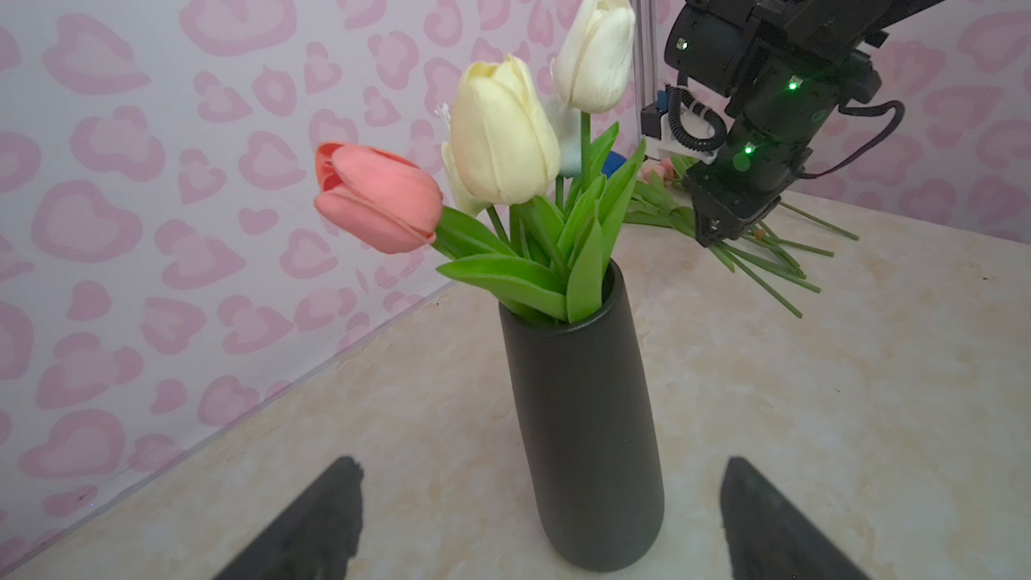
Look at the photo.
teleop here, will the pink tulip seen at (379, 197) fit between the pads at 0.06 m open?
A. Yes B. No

A

